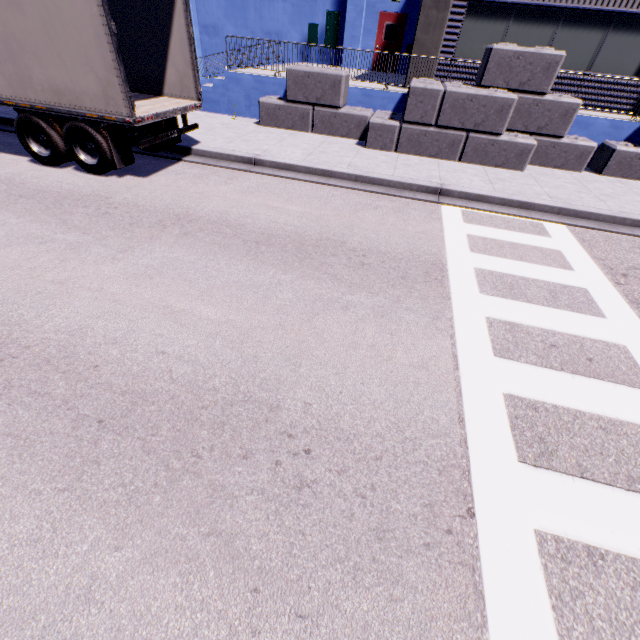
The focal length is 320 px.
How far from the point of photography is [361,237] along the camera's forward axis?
20.5ft

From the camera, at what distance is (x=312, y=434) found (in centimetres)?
306

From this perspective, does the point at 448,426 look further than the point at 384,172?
No

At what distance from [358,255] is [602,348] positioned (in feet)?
12.3

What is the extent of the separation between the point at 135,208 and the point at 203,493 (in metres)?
5.95

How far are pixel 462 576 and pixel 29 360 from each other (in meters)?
4.54

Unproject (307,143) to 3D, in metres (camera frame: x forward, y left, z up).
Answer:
(10.34, 0.40, 5.71)

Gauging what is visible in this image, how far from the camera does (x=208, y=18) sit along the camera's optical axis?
18.9m

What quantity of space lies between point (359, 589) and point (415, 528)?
61 centimetres

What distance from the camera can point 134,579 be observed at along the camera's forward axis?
217cm

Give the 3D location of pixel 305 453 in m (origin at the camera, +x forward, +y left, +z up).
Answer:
(2.92, 0.13, -1.22)

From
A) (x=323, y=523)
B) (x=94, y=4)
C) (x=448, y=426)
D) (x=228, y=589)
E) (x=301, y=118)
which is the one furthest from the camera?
(x=301, y=118)

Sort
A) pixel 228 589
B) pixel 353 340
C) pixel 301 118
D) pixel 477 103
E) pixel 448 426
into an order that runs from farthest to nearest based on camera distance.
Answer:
pixel 301 118 > pixel 477 103 > pixel 353 340 > pixel 448 426 > pixel 228 589

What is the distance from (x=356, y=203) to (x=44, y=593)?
756cm

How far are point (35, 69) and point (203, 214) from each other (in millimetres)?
4326

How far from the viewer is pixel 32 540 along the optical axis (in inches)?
89.8

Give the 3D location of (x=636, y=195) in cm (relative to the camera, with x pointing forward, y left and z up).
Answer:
(890, -880, 346)

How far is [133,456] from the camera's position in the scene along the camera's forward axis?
2775 millimetres

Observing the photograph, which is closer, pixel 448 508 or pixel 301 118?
pixel 448 508

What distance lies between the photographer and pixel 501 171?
9664 mm

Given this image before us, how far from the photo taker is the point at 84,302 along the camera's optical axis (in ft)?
13.8

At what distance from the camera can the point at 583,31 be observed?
1028cm

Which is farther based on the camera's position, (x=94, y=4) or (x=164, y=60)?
(x=164, y=60)
